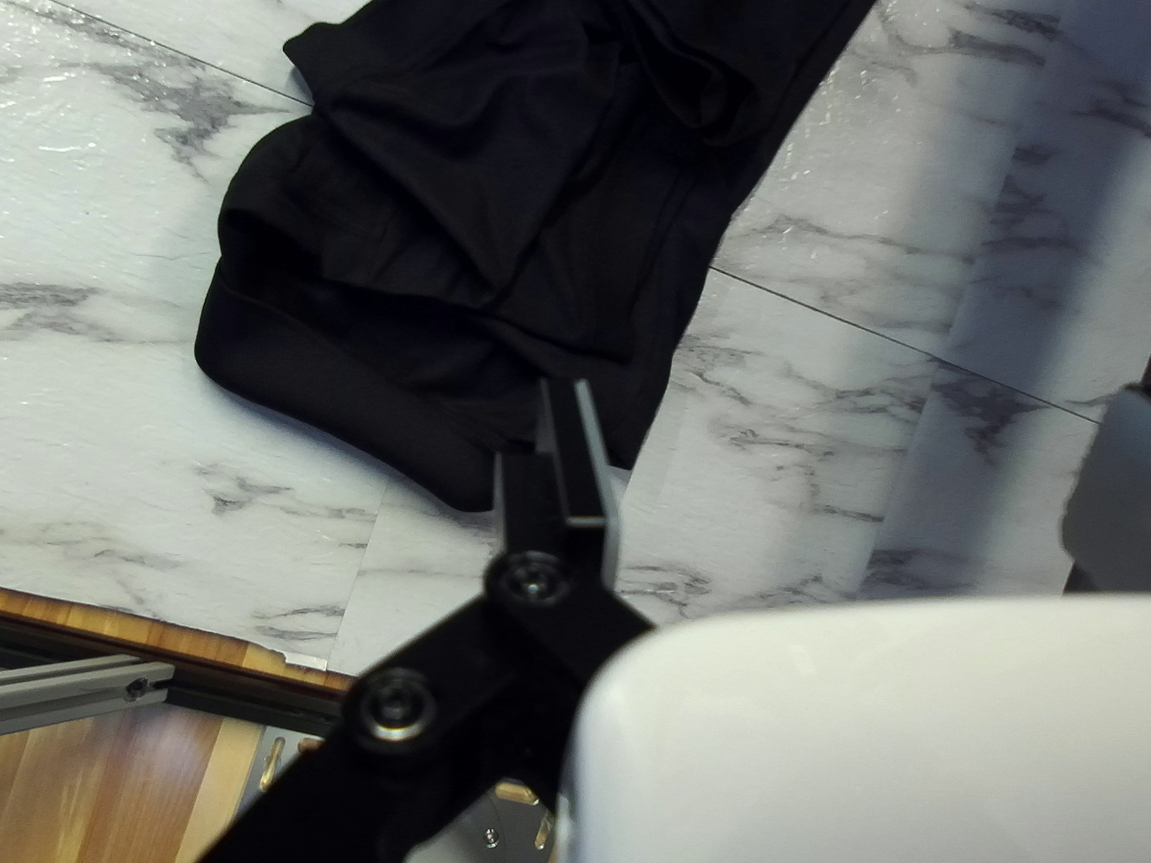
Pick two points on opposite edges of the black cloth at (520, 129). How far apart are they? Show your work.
Actual size ≈ 23.5 cm
Edges: (321, 23), (719, 236)
Apparent size = √((719 − 321)² + (236 − 23)²) = 451 px
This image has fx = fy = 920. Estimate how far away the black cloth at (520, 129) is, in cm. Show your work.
Distance from the camera = focal length × actual size ÷ apparent size = 920 × 23.5 ÷ 451 = 47.9 cm
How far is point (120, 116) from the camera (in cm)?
43.2
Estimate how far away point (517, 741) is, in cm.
10.4
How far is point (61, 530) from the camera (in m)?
0.447
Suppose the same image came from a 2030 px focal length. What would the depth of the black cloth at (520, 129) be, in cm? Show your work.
Distance from the camera = focal length × actual size ÷ apparent size = 2030 × 23.5 ÷ 451 = 105.8 cm
